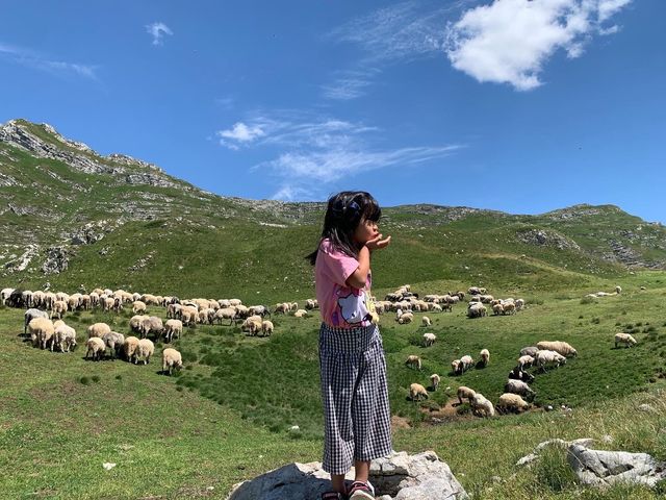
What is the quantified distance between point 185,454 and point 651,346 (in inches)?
1084

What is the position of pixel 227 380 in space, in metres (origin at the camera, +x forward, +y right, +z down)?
(27.12, -6.44, 7.97)

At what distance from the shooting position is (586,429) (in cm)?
952

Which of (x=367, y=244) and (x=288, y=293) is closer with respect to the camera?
(x=367, y=244)

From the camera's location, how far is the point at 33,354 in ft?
80.4

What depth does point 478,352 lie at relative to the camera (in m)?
35.5

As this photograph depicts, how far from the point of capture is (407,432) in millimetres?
20188

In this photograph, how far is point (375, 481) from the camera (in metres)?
6.49

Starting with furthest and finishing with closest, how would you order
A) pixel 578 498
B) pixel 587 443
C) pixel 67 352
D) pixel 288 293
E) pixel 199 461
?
pixel 288 293 > pixel 67 352 > pixel 199 461 > pixel 587 443 > pixel 578 498

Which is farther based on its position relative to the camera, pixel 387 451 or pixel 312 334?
pixel 312 334

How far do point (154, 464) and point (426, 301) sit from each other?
5176 cm

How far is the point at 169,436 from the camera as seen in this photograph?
18.4 metres

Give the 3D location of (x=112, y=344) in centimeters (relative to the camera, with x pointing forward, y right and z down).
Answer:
(2716, -1344, 575)

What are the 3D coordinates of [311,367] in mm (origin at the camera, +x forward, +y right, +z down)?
(32500, -1559, 8556)

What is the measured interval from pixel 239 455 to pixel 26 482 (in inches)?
248

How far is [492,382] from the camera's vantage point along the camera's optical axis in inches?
1136

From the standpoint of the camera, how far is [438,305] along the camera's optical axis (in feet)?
185

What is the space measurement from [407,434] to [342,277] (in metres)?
16.2

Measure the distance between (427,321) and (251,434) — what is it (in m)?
29.9

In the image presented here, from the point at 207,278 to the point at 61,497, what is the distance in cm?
6631

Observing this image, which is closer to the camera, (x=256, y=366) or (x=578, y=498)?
(x=578, y=498)

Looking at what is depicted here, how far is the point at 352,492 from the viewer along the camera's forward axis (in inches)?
214

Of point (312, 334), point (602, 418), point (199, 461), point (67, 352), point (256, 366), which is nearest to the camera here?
point (602, 418)
